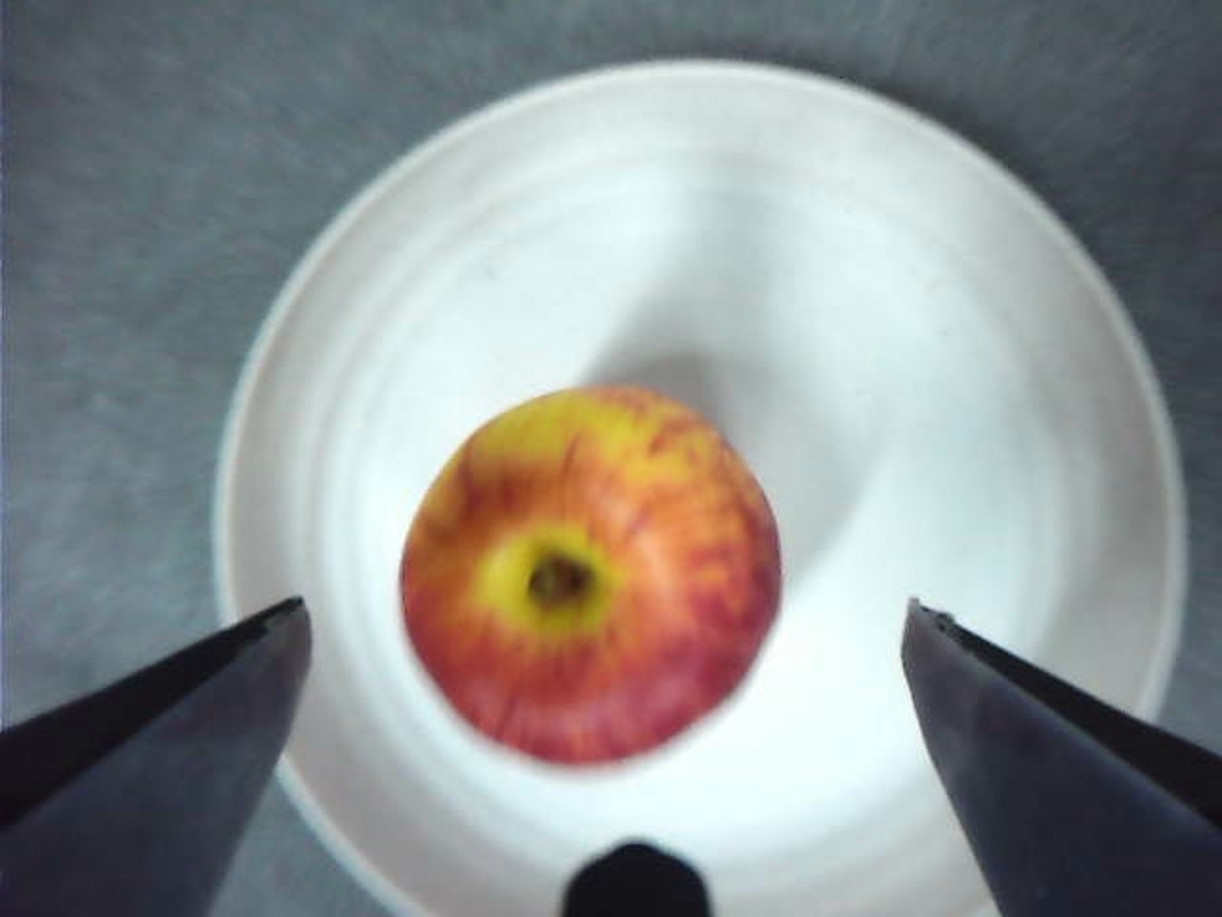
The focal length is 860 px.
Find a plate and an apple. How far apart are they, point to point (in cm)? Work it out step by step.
Plate: at (760, 243), depth ~ 19.9 cm
Apple: at (592, 572), depth ~ 14.1 cm
Difference in the image plane ~ 7.7 cm
Depth difference = 19.9 - 14.1 = 5.8 cm
Straight-line distance = sqrt(difference in the image plane**2 + depth difference**2) = sqrt(7.7**2 + 5.8**2) = 9.6 cm
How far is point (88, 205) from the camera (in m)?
0.219
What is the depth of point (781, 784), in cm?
20.4
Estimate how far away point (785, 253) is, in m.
0.198
